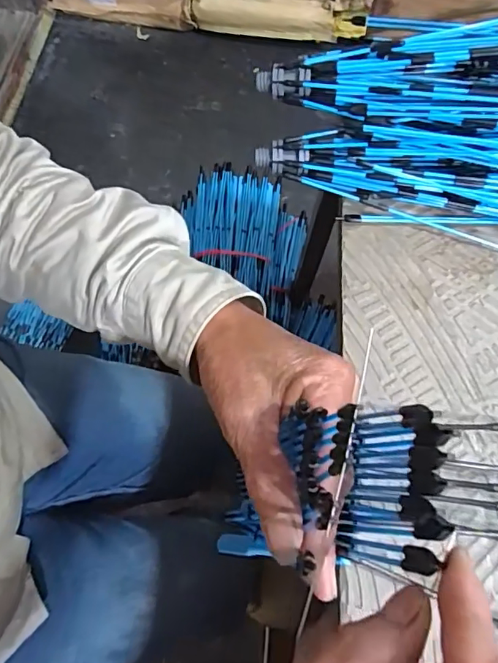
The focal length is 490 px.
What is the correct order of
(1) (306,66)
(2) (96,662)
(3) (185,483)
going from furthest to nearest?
(3) (185,483)
(2) (96,662)
(1) (306,66)

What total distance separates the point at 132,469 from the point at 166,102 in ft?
3.468

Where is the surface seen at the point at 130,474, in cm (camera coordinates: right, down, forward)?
(-12.3, 13.6, 54.7)

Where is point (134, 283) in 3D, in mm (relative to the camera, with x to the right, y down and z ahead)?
(-63, -31, 269)

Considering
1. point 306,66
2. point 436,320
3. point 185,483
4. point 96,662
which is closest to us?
point 306,66

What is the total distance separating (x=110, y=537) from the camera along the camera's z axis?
0.505 m

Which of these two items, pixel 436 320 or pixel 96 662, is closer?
pixel 436 320

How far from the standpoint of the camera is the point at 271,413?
0.226m

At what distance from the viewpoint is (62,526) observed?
515mm

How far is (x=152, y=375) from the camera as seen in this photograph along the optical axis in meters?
0.585

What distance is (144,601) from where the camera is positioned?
18.95 inches

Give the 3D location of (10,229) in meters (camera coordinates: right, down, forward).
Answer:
(-0.140, -0.065, 0.283)

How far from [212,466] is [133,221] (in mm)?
341

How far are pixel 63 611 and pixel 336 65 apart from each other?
476mm

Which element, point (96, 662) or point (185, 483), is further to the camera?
point (185, 483)

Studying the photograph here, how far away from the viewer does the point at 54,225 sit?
0.280 metres

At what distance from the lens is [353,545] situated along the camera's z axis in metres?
0.232

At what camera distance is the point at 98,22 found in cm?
129.7

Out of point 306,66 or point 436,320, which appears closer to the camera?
point 306,66

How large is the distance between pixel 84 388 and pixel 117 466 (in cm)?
8.9

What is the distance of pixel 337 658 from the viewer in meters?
0.153

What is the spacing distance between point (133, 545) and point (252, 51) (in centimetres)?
129.4

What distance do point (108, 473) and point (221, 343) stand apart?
34.5 centimetres
